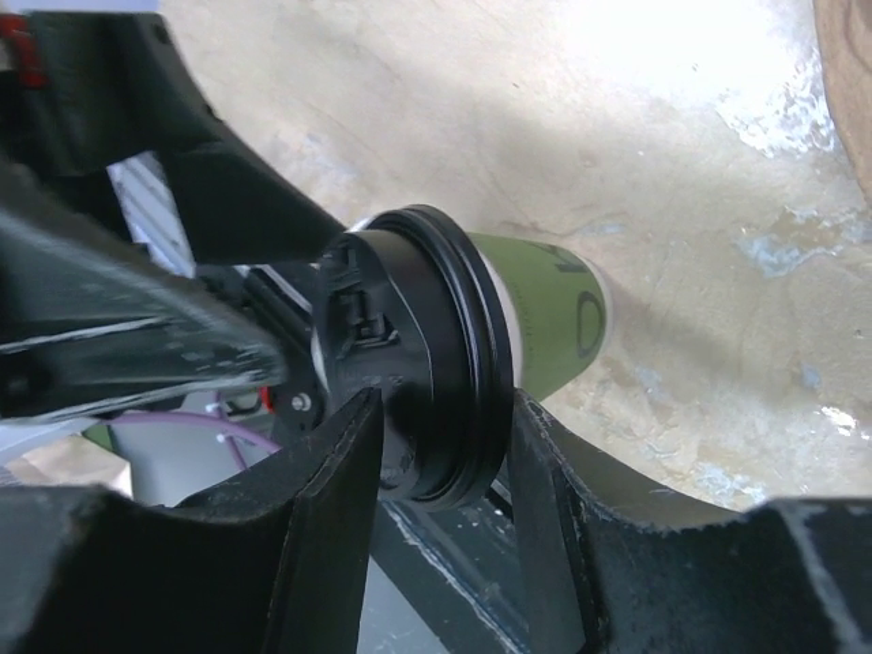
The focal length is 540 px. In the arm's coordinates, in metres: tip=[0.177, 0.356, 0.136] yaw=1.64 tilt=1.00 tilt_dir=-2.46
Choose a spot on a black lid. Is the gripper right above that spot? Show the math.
Black lid: at (410, 323)
Spot straight below the gripper: (441, 399)
Gap right in the picture ≈ 0.002 m
Gap up in the picture ≈ 0.022 m
Picture right, in the arm's axes = (cos(yaw), sin(yaw)) = (cos(1.64), sin(1.64)) = (-0.069, 0.998)
Picture up, in the arm's axes = (-sin(yaw), cos(yaw)) = (-0.998, -0.069)
Move = gap right * picture right + gap up * picture up = 0.002 * (-0.069, 0.998) + 0.022 * (-0.998, -0.069) = (-0.022, 0.000) m
Target = tip + move = (0.177, 0.356) + (-0.022, 0.000) = (0.155, 0.356) m
Distance to move = sqrt((-0.022)^2 + 0.000^2) = 0.022 m
Lined up (within 0.02 m)? 0.022 >= 0.02, so no
